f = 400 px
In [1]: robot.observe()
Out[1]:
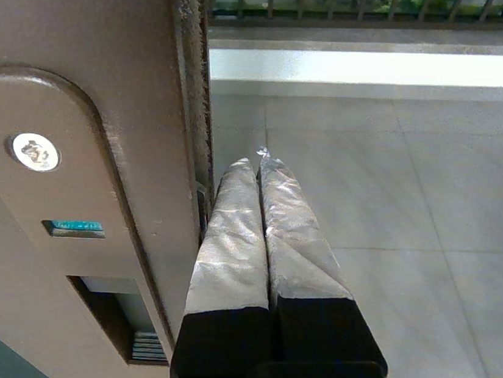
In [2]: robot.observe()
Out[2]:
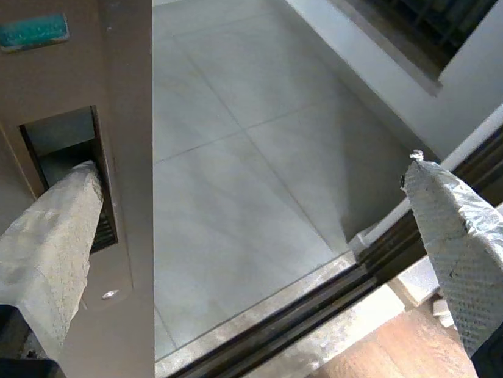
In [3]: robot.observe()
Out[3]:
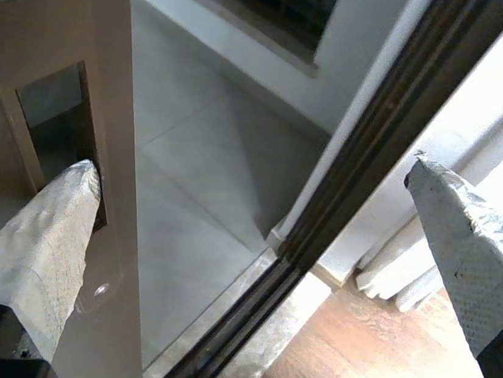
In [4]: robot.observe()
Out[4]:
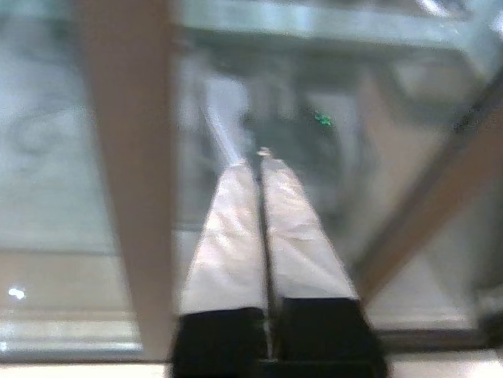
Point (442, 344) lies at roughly 4 ft from the camera.
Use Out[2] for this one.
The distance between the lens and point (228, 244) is 4 ft.
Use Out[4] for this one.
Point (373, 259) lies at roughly 3 ft from the camera.
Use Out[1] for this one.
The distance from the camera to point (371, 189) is 5 ft.
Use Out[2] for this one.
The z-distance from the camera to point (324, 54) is 6 ft.
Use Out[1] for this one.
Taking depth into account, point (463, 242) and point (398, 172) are 1 ft apart.
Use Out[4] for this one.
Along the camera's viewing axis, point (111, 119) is 1 ft out.
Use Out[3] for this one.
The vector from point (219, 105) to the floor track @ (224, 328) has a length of 3 ft.
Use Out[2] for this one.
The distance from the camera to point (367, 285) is 4 ft.
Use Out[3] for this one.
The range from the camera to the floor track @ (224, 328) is 4 ft.
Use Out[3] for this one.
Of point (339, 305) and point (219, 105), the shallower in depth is point (339, 305).
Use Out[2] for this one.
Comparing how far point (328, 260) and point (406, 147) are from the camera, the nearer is point (328, 260).
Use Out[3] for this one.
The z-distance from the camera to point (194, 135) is 5 ft.
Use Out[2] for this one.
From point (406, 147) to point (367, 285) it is 2 ft.
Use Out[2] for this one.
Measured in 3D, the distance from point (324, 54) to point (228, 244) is 3 ft.
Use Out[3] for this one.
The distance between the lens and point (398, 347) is 4 ft.
